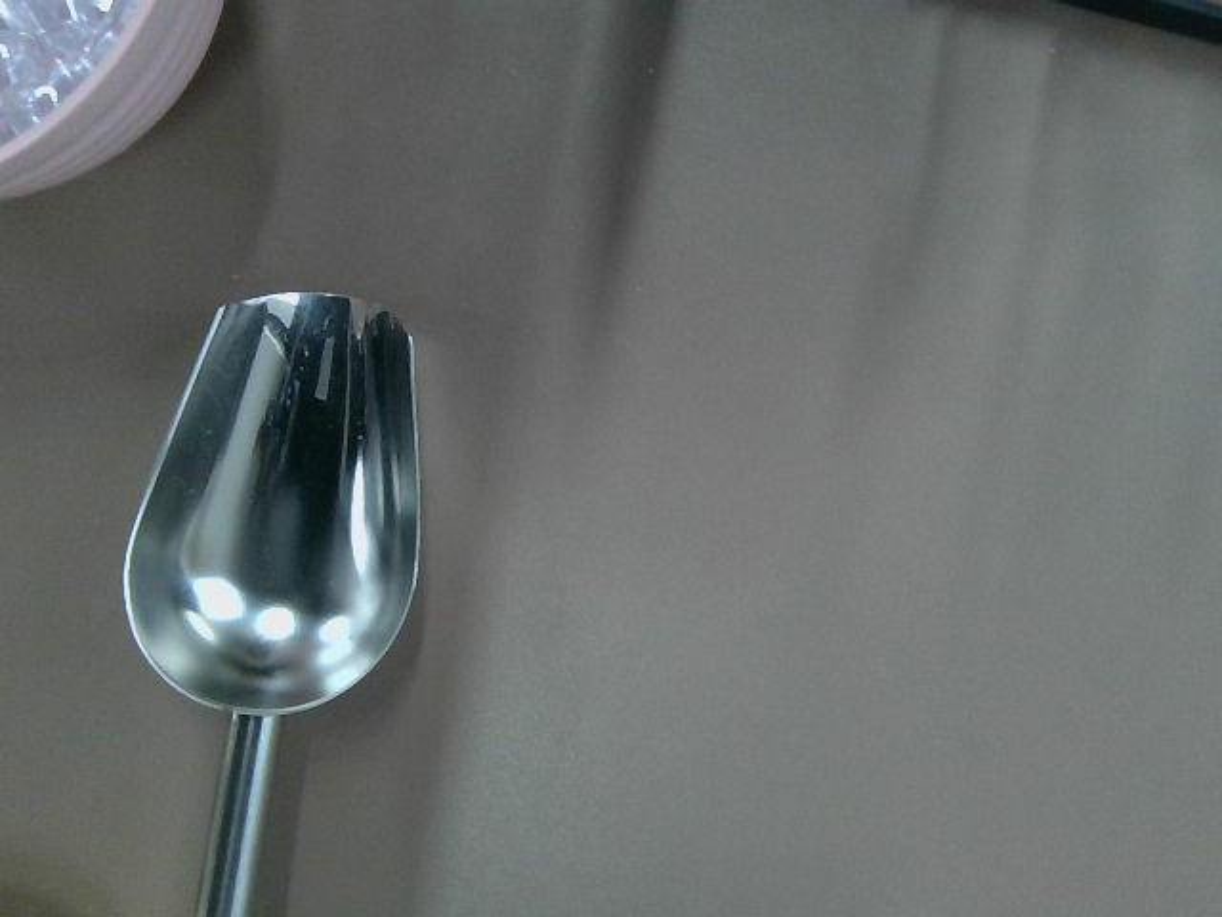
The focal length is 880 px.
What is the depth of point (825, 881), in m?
0.35
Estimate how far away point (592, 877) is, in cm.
34.8
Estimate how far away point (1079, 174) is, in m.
0.33
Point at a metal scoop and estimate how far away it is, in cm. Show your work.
Position in the image: (270, 577)
Endpoints: (126, 557), (388, 645)
Span in the image = sqrt((388 - 126)^2 + (645 - 557)^2) = 276 px
Actual span: about 9.3 cm
Distance from the camera = focal length * actual span / span in the image = 880 * 9.3 / 276 = 29.7 cm
